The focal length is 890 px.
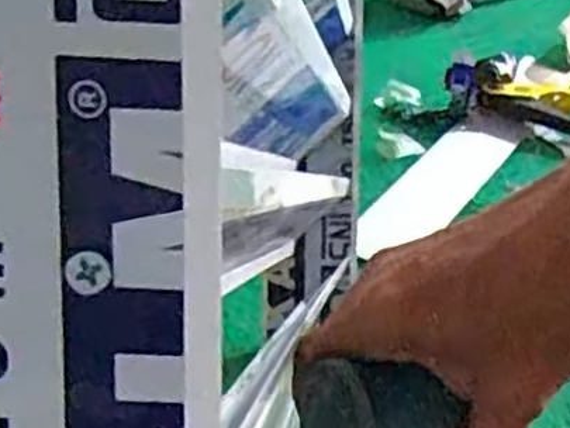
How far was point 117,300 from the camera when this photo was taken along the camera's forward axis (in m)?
0.15

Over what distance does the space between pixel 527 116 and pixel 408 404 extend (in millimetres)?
744

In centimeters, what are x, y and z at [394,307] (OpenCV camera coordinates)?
(4.0, 3.4, 32.5)

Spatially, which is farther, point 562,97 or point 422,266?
point 562,97

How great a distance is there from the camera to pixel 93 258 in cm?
14.9

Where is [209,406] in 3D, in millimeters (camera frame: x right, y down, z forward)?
(-13, 32, 149)

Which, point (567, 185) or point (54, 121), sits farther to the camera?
point (567, 185)

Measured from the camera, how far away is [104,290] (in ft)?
0.49

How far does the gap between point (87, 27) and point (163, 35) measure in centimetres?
1.2

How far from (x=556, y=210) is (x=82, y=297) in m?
0.22

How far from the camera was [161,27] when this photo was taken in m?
0.15

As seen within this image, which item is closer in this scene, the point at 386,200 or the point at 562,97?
the point at 386,200

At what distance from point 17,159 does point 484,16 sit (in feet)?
4.02

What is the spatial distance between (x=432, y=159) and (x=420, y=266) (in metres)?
0.66

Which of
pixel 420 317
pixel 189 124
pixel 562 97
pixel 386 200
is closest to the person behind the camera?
pixel 189 124

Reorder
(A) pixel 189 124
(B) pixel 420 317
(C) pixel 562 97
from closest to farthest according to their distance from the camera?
1. (A) pixel 189 124
2. (B) pixel 420 317
3. (C) pixel 562 97

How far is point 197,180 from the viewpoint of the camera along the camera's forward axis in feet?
0.48

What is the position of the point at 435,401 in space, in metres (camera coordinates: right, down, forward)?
(0.057, 0.072, 0.332)

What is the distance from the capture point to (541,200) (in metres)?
0.33

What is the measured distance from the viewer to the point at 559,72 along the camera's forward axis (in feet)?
3.69

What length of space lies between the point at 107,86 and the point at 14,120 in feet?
0.05

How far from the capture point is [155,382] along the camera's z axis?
15.0 cm

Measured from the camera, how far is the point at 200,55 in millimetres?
145
